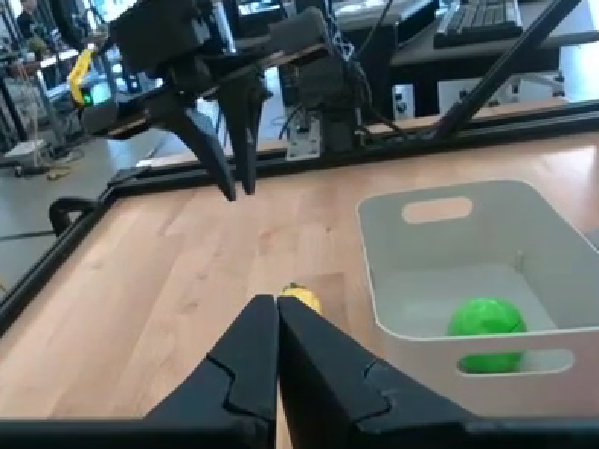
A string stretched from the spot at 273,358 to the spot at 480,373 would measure 25.2 cm.
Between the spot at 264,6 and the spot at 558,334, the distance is 102.8 cm.
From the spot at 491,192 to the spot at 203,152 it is 24.7 cm.
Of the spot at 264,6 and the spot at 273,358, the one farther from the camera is the spot at 264,6.
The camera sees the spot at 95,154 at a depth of 410.0 cm.
